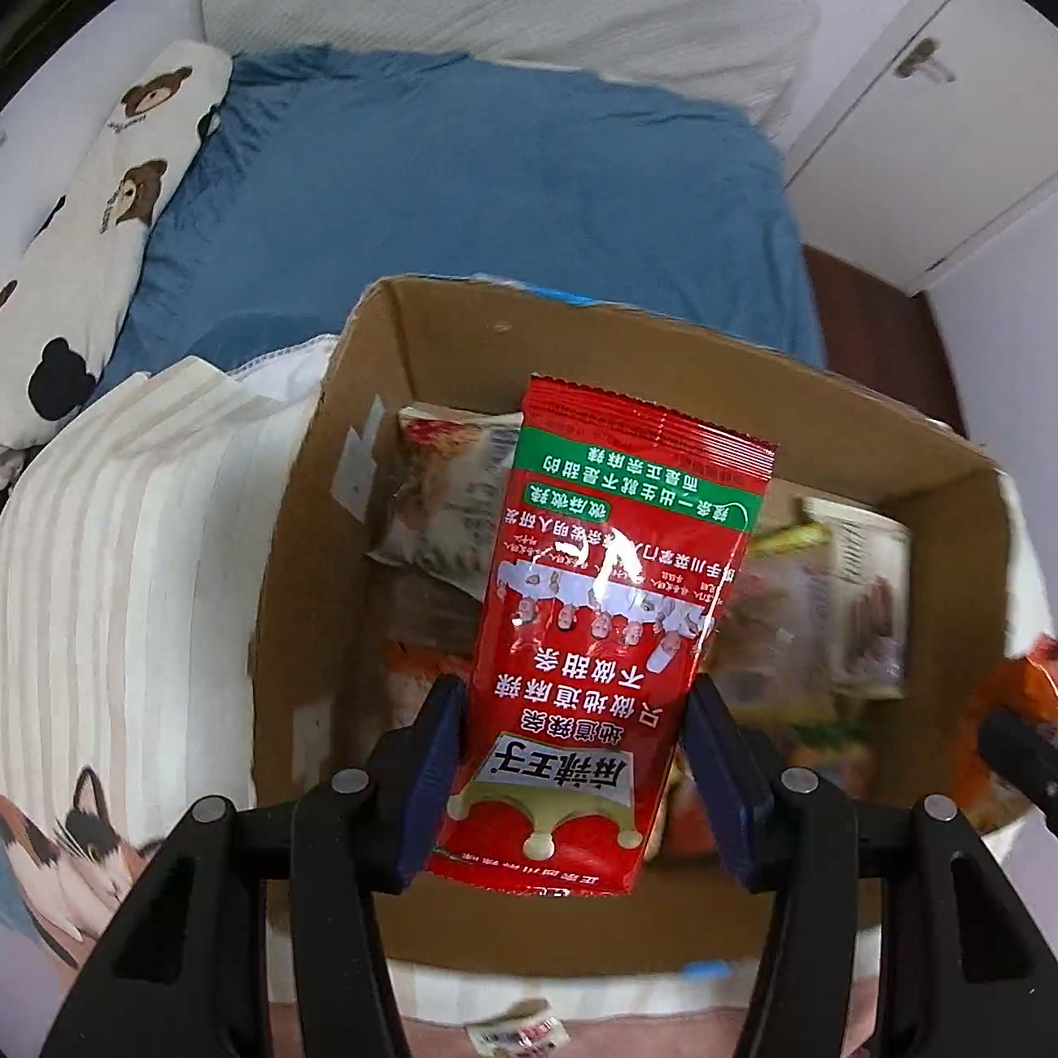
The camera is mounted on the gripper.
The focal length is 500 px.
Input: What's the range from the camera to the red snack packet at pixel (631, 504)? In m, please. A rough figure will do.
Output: About 0.10 meters from the camera.
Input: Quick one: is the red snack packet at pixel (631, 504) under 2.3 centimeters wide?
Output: no
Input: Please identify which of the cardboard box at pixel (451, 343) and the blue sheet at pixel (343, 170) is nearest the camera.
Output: Closer: the cardboard box
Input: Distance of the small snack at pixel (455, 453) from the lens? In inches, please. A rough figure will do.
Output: It's about 9 inches away.
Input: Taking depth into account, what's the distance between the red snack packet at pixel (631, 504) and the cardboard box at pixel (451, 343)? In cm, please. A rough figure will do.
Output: 14 centimeters
